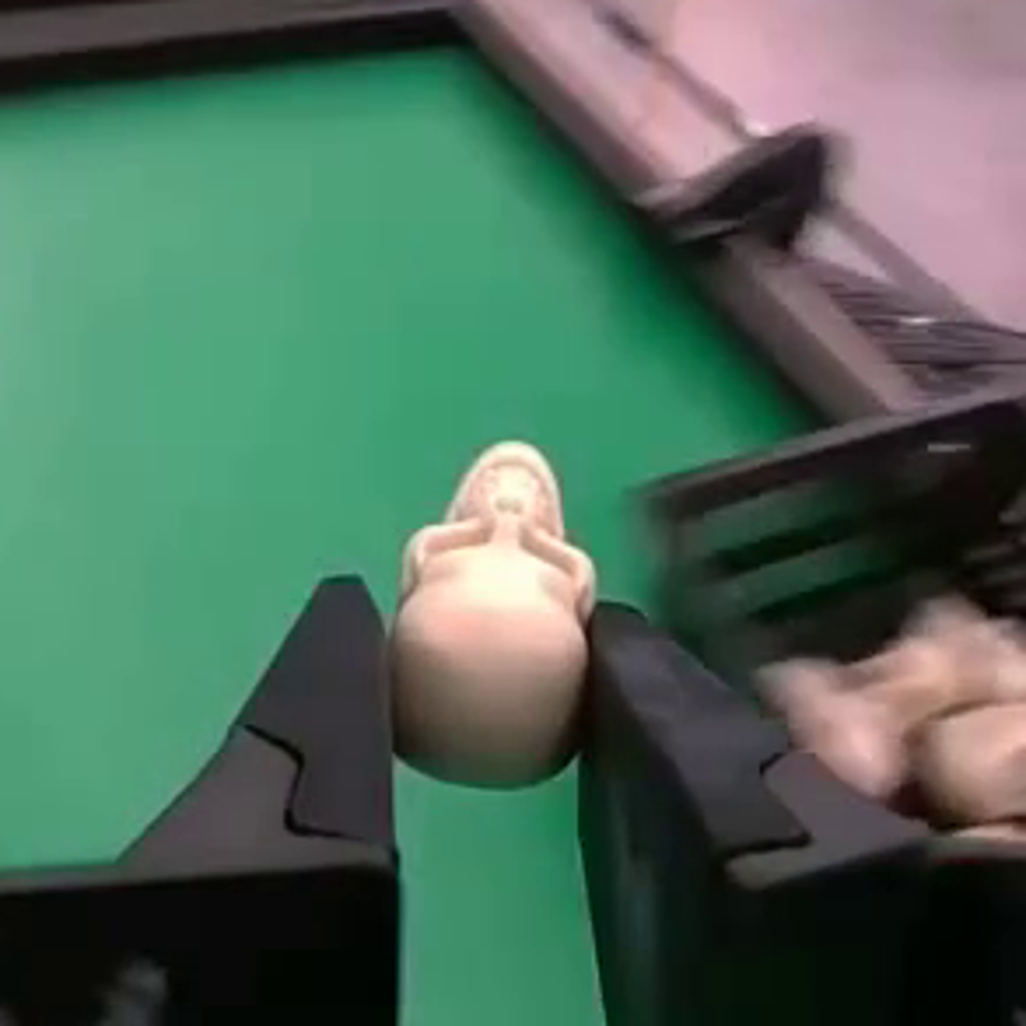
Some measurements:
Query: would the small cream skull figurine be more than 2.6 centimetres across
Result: no
